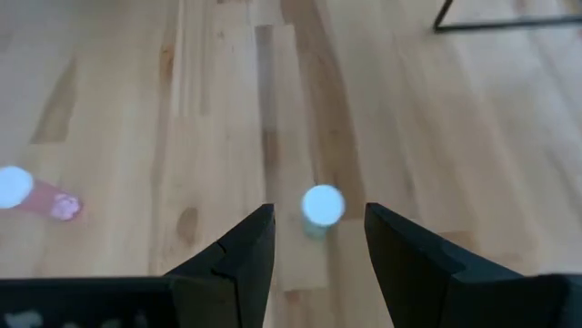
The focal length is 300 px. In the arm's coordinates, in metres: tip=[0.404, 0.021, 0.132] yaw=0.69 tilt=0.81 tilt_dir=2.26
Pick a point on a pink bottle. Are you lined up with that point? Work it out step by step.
Pink bottle: pixel (29, 195)
Going straight down, the gripper lands at: (309, 264)
Error right in the picture ≈ -0.190 m
Error up in the picture ≈ 0.035 m
Picture right, in the arm's axes = (cos(yaw), sin(yaw)) = (cos(0.69), sin(0.69)) = (0.771, 0.637)
Picture up, in the arm's axes = (-sin(yaw), cos(yaw)) = (-0.637, 0.771)
Move = error right * picture right + error up * picture up = -0.190 * (0.771, 0.637) + 0.035 * (-0.637, 0.771) = (-0.169, -0.094) m
New position = tip + move = (0.404, 0.021) + (-0.169, -0.094) = (0.235, -0.073) m
Length of the move = sqrt((-0.169)^2 + (-0.094)^2) = 0.193 m
Lined up (within 0.02 m)? 0.193 >= 0.02, so no
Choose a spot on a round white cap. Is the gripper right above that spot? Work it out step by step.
Round white cap: pixel (16, 181)
Going straight down, the gripper lands at: (309, 264)
Error right in the picture ≈ -0.194 m
Error up in the picture ≈ 0.040 m
Picture right, in the arm's axes = (cos(yaw), sin(yaw)) = (cos(0.69), sin(0.69)) = (0.771, 0.637)
Picture up, in the arm's axes = (-sin(yaw), cos(yaw)) = (-0.637, 0.771)
Move = error right * picture right + error up * picture up = -0.194 * (0.771, 0.637) + 0.040 * (-0.637, 0.771) = (-0.175, -0.093) m
New position = tip + move = (0.404, 0.021) + (-0.175, -0.093) = (0.229, -0.072) m
Length of the move = sqrt((-0.175)^2 + (-0.093)^2) = 0.198 m
Lined up (within 0.02 m)? 0.198 >= 0.02, so no
